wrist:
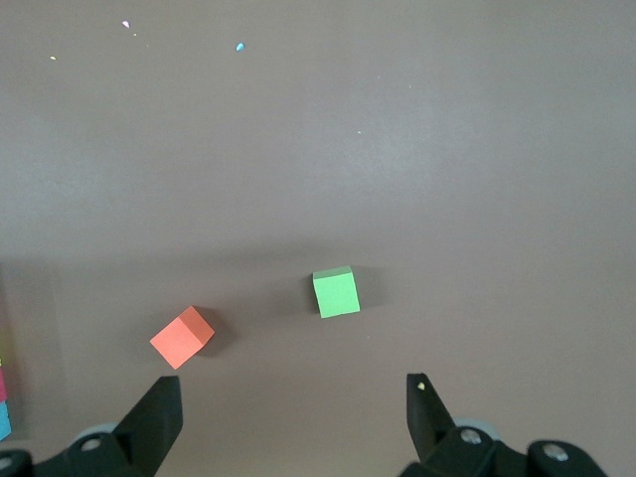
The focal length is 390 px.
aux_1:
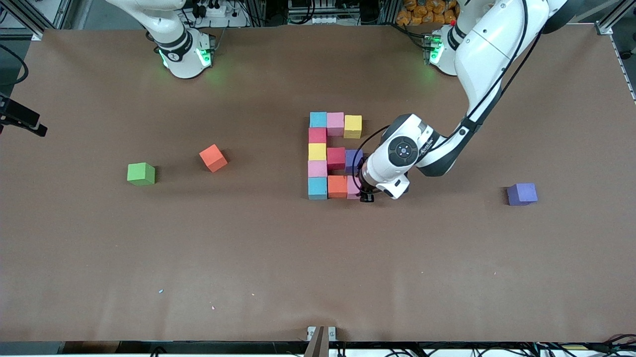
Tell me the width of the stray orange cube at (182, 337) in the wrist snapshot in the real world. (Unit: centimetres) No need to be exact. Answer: 6 centimeters.
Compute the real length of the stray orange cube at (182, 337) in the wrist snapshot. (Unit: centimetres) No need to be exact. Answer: 8 centimeters.
